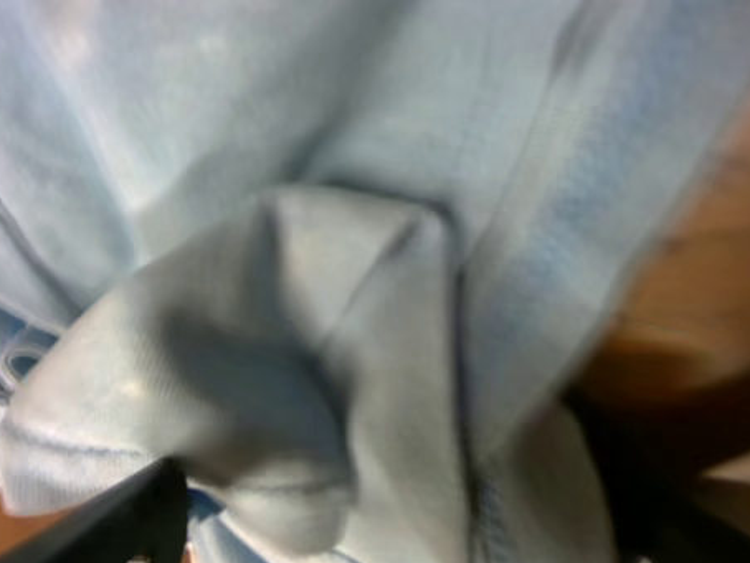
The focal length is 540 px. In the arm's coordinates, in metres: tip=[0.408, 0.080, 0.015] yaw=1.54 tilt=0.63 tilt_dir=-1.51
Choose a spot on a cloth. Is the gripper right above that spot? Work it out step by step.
Cloth: at (316, 200)
Where the gripper would land: (396, 487)
Offset right in the picture ≈ -0.021 m
Offset up in the picture ≈ 0.048 m
Picture right, in the arm's axes = (cos(yaw), sin(yaw)) = (cos(1.54), sin(1.54)) = (0.031, 1.000)
Picture up, in the arm's axes = (-sin(yaw), cos(yaw)) = (-1.000, 0.031)
Move = offset right × picture right + offset up × picture up = -0.021 × (0.031, 1.000) + 0.048 × (-1.000, 0.031) = (-0.049, -0.020) m
Target = tip + move = (0.408, 0.080) + (-0.049, -0.020) = (0.359, 0.060) m
Length of the move = √((-0.049)² + (-0.020)²) = 0.053 m
Lined up (within 0.02 m)? 0.053 ≥ 0.02, so no
